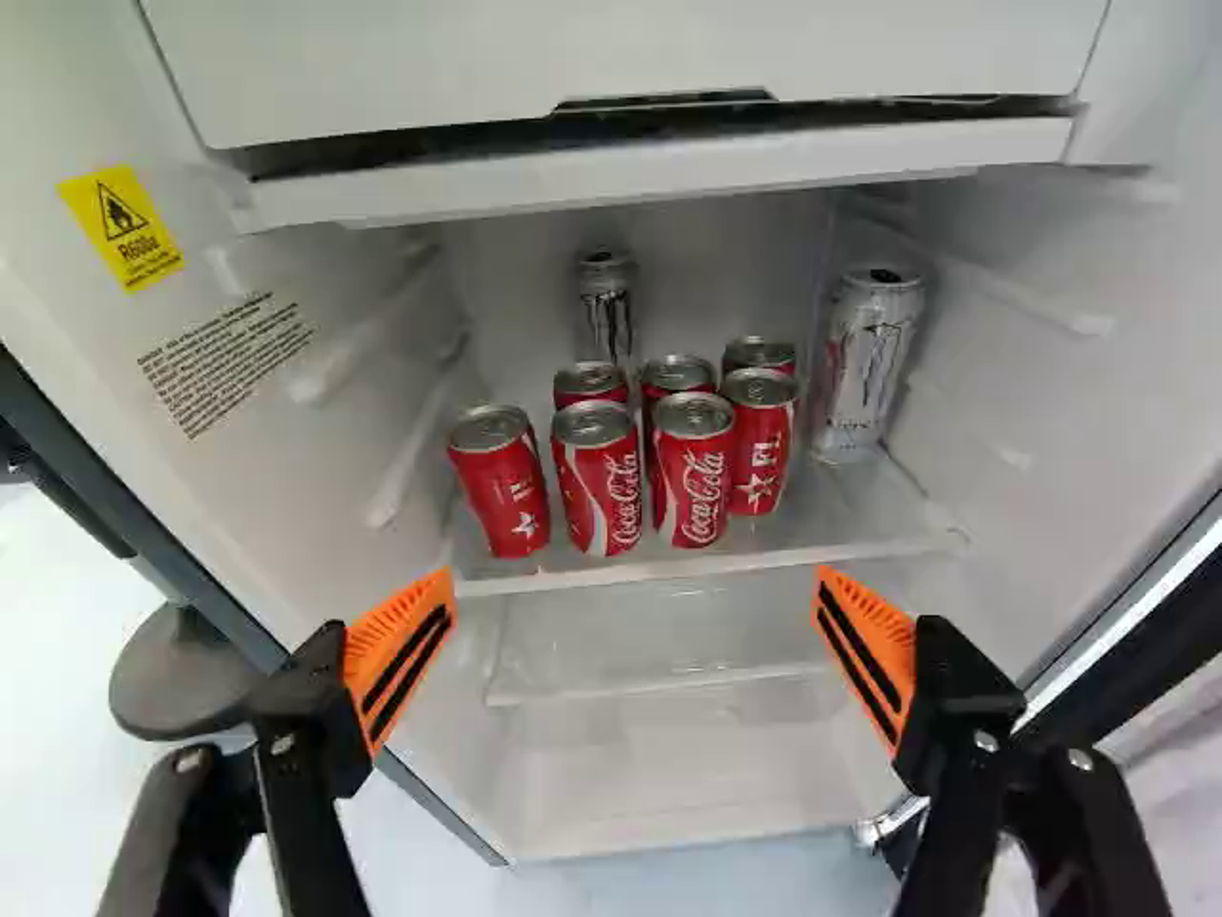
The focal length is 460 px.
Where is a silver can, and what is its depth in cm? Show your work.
Location: (867, 362)
Opposite edges: (841, 464), (888, 267)
Size in pixels = √((888 − 841)² + (464 − 267)²) = 203 px
Actual size ≈ 15.5 cm
Distance from the camera = focal length × actual size / size in pixels = 460 × 15.5 / 203 = 35.1 cm
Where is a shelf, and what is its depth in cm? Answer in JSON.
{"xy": [659, 570], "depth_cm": 33.0}
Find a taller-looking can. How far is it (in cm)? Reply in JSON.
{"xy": [604, 308], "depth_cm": 40.5}
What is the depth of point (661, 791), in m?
0.531
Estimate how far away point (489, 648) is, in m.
0.448
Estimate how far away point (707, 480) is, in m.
0.294
